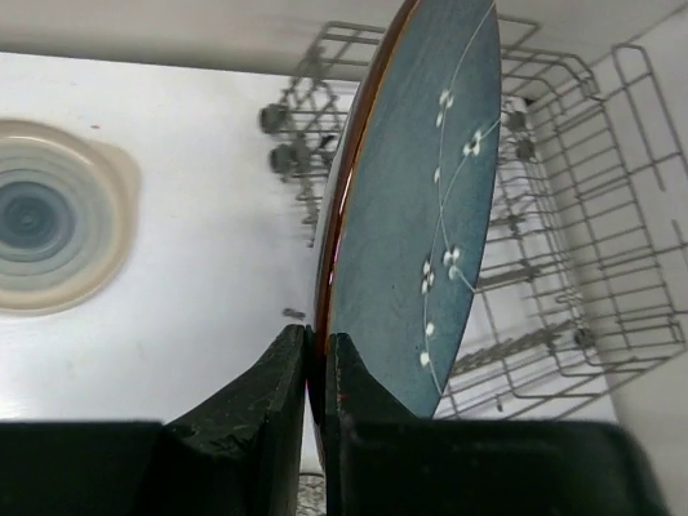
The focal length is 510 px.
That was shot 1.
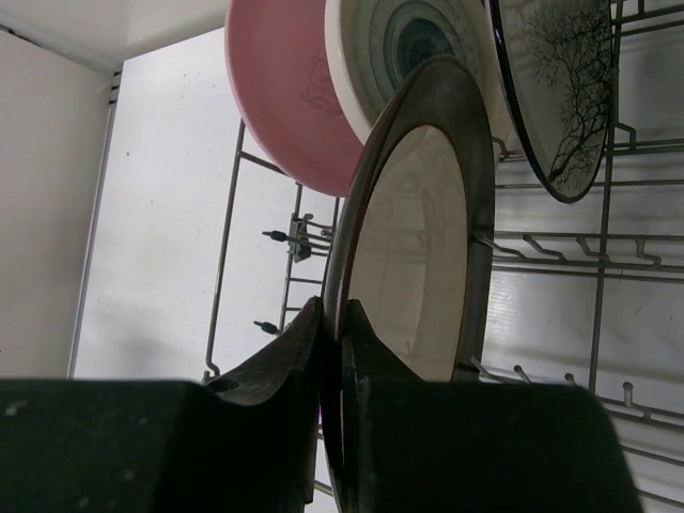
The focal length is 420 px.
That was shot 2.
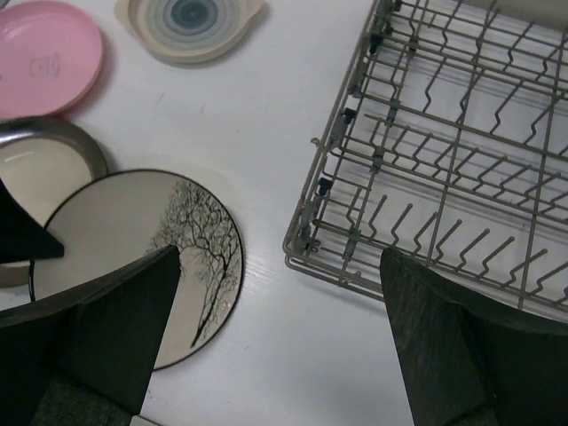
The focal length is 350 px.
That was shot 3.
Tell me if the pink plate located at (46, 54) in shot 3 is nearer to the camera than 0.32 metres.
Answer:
No.
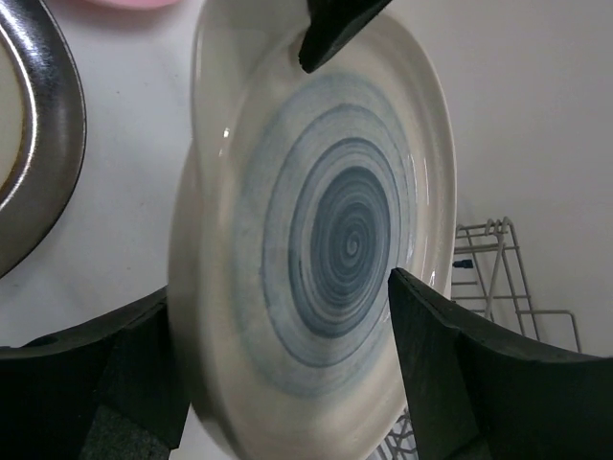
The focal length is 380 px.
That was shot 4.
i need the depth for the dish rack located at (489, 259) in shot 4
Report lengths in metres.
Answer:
That's 0.571 metres.
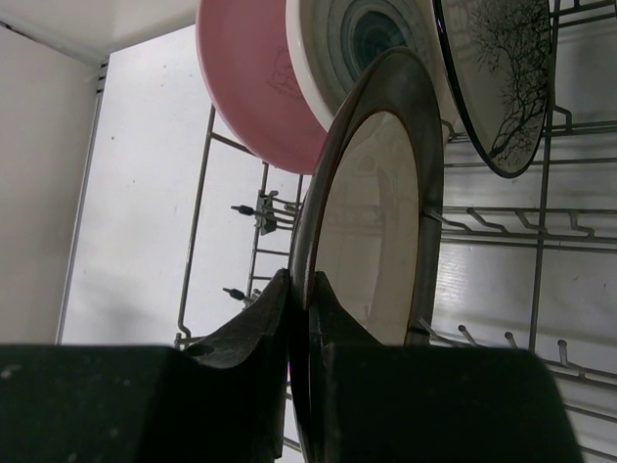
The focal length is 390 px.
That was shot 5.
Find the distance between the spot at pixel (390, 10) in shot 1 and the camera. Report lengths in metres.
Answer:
0.579 metres.
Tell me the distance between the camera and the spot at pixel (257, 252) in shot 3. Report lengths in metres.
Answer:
It's roughly 0.437 metres from the lens.
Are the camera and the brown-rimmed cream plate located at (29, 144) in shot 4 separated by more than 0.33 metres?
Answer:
No.
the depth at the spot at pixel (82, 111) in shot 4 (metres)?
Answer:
Estimated at 0.216 metres.
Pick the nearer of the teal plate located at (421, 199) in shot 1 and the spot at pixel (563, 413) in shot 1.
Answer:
The teal plate located at (421, 199) in shot 1, by the look of it.
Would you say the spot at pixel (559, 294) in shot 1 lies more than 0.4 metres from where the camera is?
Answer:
Yes.
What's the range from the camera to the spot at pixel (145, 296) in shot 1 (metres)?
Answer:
Roughly 0.511 metres.
